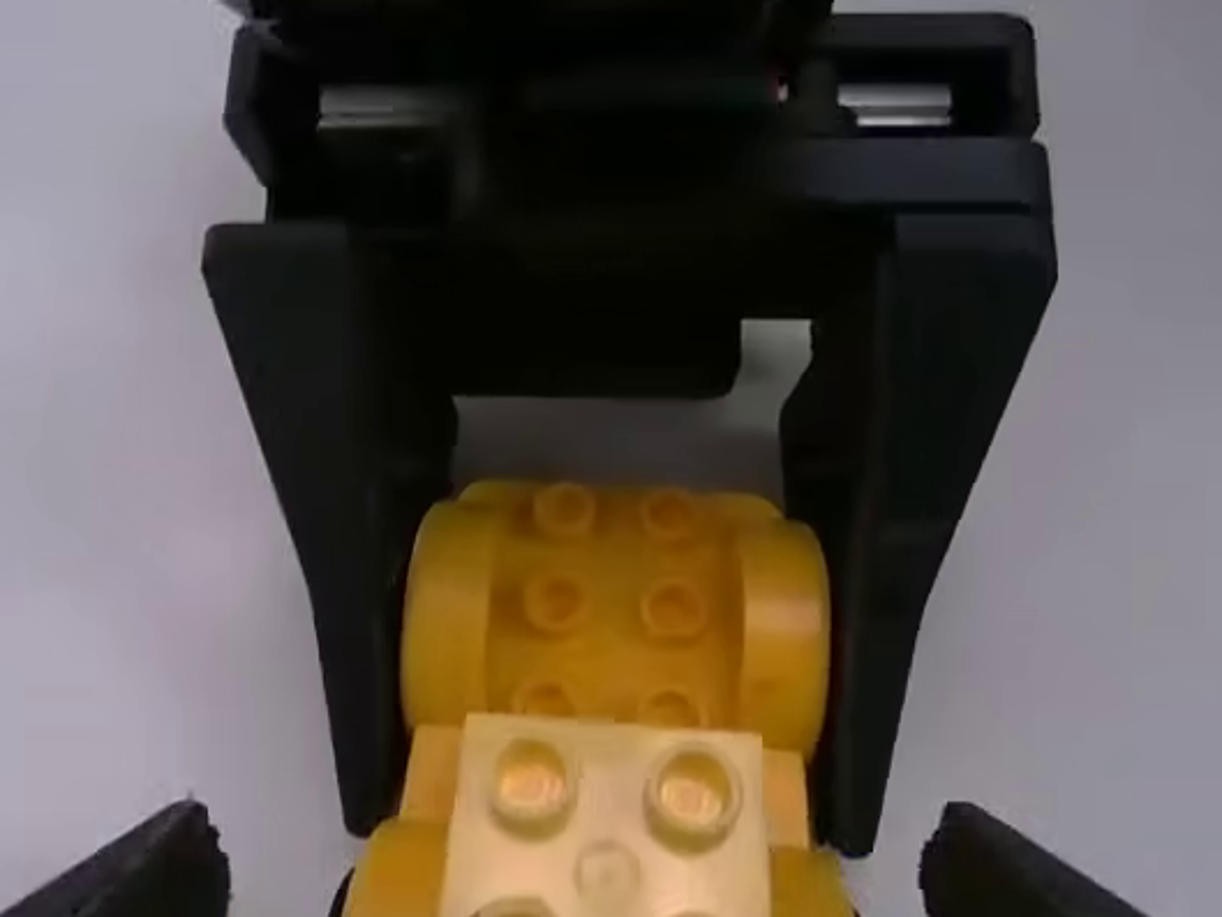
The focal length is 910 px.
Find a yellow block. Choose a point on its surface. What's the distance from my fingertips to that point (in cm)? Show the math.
Where the fingertips would meet: pixel (565, 855), depth ≈ 9.5 cm
Yellow block: pixel (636, 606), depth ≈ 11.2 cm
Ahead = object depth - fingertip depth = 11.2 - 9.5 = 1.7 cm
Right of the fingertips ≈ 0.9 cm
Down from the fingertips ≈ -2.5 cm
Total distance = sqrt(ahead^2 + right^2 + down^2) = sqrt(1.7^2 + 0.9^2 + (-2.5)^2) = 3.2 cm
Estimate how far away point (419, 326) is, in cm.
12.0
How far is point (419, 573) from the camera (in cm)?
11.2
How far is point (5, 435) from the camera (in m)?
0.178
